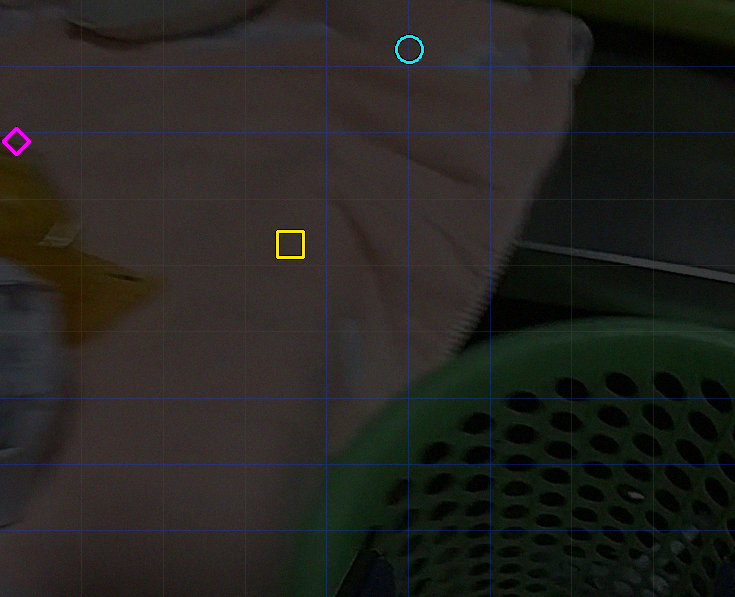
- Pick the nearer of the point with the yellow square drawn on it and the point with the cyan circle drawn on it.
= point with the yellow square drawn on it
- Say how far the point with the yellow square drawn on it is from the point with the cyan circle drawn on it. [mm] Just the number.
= 173
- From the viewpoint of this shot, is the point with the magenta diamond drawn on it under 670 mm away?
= Yes.
